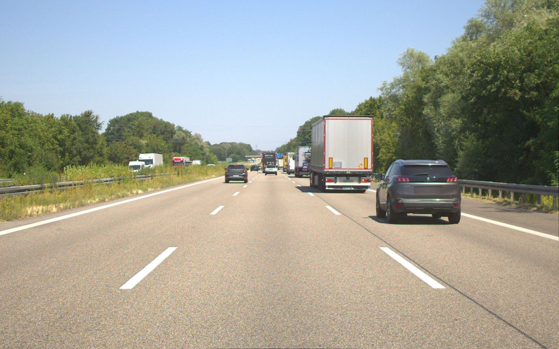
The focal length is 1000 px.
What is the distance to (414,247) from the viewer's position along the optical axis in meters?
18.0

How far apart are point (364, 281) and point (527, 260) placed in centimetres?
405

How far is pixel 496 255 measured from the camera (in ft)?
54.0

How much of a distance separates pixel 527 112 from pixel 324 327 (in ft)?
143

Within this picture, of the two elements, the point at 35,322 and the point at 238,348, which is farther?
the point at 35,322

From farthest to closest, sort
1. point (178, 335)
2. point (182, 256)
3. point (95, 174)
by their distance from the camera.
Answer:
1. point (95, 174)
2. point (182, 256)
3. point (178, 335)

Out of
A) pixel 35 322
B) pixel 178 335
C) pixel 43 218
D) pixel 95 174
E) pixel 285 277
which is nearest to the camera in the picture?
pixel 178 335

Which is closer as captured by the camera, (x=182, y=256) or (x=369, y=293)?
(x=369, y=293)

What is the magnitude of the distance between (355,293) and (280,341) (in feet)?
11.1

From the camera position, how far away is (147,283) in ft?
41.2

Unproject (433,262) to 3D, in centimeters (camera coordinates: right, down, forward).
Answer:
(239, 140, 1528)

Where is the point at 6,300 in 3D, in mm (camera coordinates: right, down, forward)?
(-2961, 1411, 10904)

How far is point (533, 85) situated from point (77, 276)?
40.0m

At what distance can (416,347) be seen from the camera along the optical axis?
8193 millimetres

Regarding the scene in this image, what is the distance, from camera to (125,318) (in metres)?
9.66

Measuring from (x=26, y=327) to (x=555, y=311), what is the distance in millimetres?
5332

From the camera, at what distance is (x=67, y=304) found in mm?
10665

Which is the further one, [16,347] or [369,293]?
[369,293]

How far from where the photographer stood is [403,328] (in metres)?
9.23

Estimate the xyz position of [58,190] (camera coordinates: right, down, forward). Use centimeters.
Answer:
(-774, 70, 3525)

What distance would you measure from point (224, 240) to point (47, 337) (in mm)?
10845

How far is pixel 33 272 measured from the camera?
13.7 metres

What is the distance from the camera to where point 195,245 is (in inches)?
724
